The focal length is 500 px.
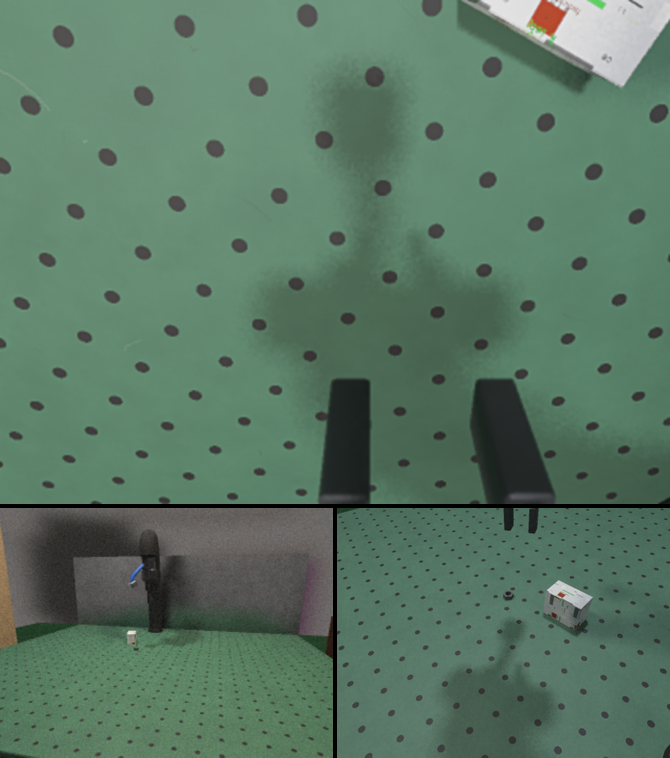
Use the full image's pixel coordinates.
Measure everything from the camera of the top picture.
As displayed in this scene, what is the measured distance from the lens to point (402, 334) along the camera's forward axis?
0.345 meters

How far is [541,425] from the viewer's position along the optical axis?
0.380m

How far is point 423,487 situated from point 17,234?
1.179ft

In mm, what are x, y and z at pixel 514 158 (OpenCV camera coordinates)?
(103, -53, 281)

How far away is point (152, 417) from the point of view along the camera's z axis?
39.9cm

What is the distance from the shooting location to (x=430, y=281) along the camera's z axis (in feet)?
1.062

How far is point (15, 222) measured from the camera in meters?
0.323

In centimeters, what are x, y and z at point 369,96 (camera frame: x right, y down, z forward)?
(1.9, -8.2, 27.2)

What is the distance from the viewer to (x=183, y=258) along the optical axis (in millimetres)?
327

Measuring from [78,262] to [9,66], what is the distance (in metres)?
0.115

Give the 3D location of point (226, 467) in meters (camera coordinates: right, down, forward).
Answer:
(-0.091, 0.181, 0.423)

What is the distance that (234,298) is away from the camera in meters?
0.339

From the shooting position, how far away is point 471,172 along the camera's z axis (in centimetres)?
28.7

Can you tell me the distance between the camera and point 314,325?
0.347 m
